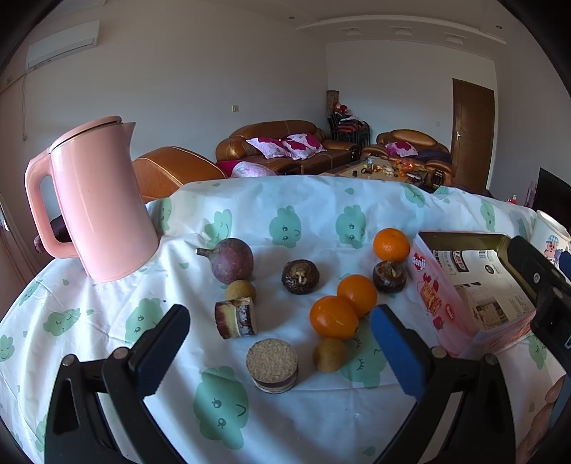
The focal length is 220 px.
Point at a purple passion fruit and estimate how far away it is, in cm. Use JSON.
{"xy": [231, 260], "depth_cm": 20.6}
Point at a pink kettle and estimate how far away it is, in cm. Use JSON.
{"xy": [96, 200], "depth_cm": 19.8}
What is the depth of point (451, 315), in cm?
13.3
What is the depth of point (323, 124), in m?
3.843
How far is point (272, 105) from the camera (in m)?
2.825
